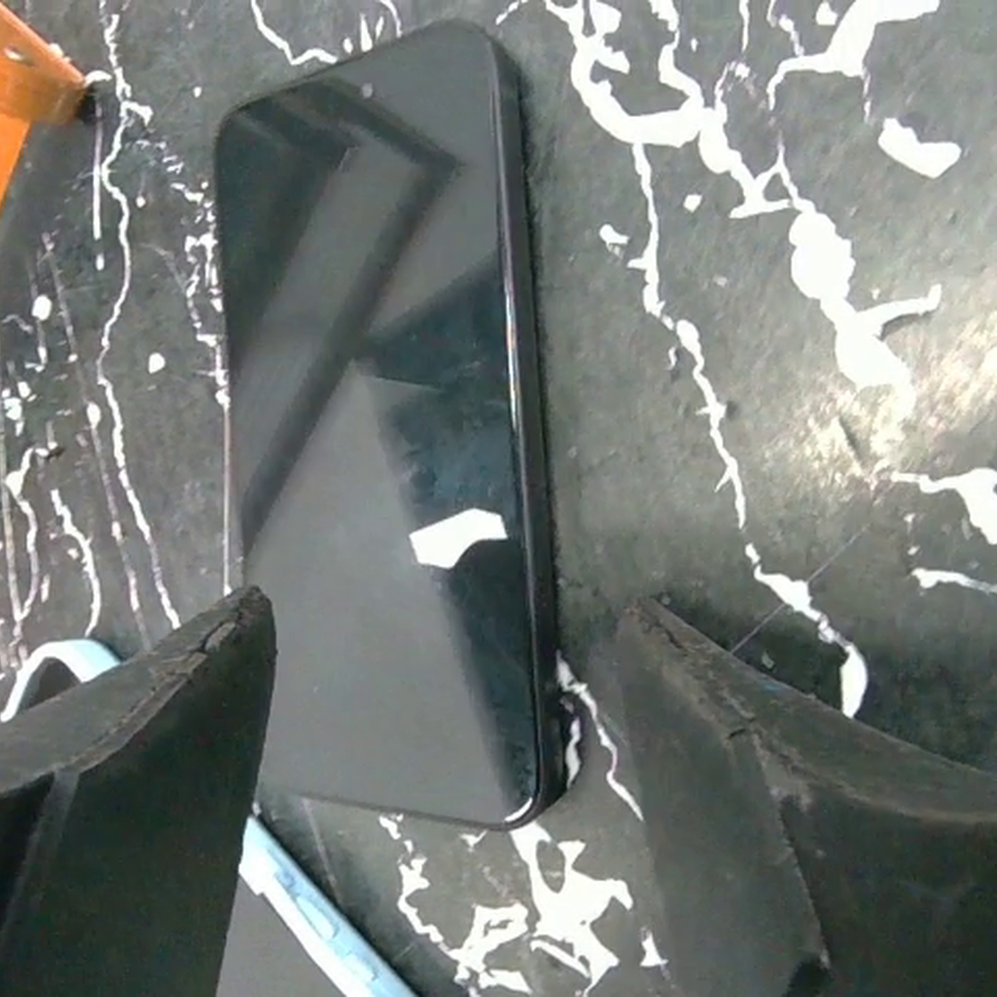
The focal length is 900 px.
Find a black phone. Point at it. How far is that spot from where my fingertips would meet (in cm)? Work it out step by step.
Where the fingertips would meet: at (440, 614), depth ≈ 14.9 cm
Black phone: at (370, 202), depth ≈ 17.3 cm
Forward = object depth - fingertip depth = 17.3 - 14.9 = 2.4 cm
Right of the fingertips ≈ -1.4 cm
Down from the fingertips ≈ -7.7 cm
Distance = sqrt(forward^2 + right^2 + down^2) = sqrt(2.4^2 + (-1.4)^2 + (-7.7)^2) = 8.2 cm
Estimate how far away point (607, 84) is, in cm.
15.4
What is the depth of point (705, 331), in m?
0.15
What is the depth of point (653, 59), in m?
0.15
